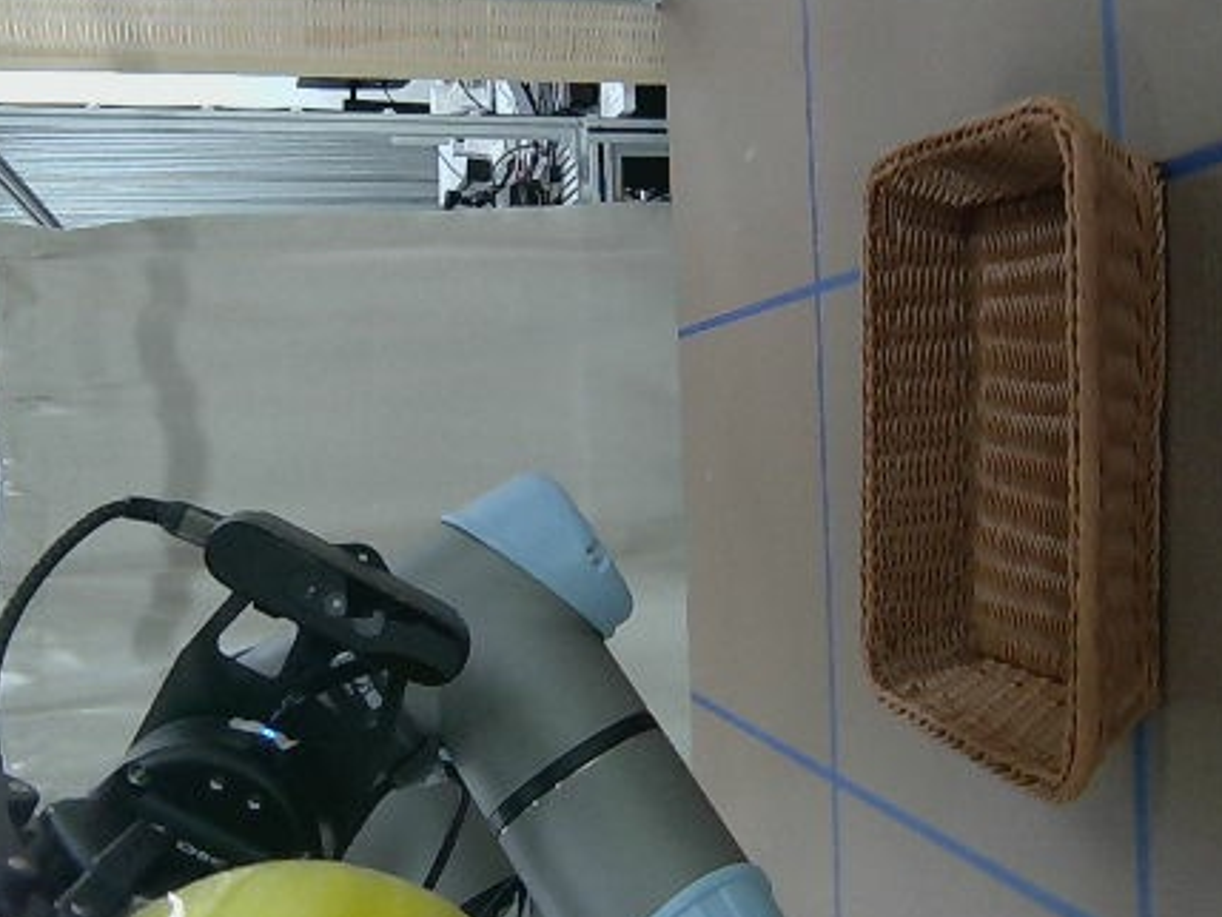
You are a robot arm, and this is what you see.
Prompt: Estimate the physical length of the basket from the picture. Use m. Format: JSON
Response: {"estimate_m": 0.349}

